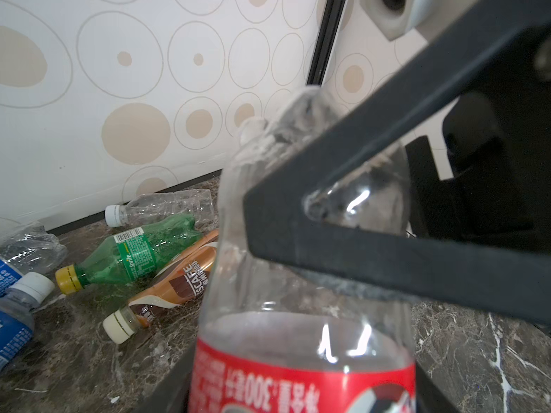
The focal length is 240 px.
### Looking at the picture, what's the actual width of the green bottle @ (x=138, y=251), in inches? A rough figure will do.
2 in, roughly.

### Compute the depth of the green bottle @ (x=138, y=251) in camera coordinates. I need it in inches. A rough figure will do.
Maybe 12 in.

